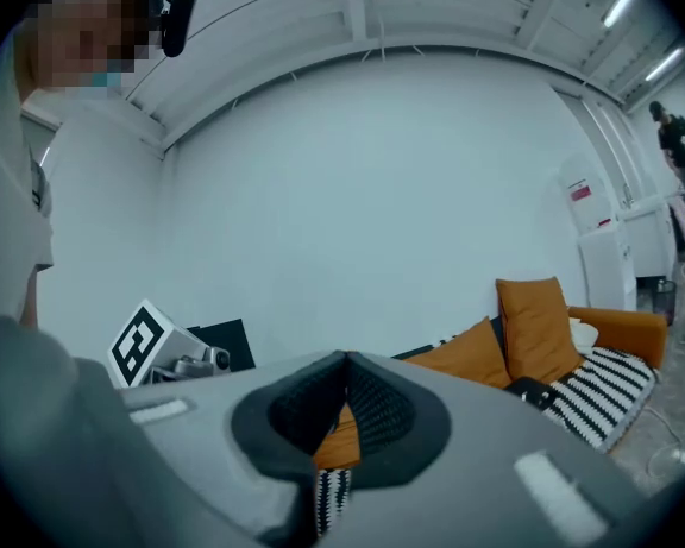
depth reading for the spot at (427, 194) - 82 cm
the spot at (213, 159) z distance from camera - 105 cm
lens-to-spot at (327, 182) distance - 90 cm
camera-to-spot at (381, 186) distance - 86 cm
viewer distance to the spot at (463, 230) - 79 cm
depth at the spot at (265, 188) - 96 cm
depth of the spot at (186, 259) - 105 cm
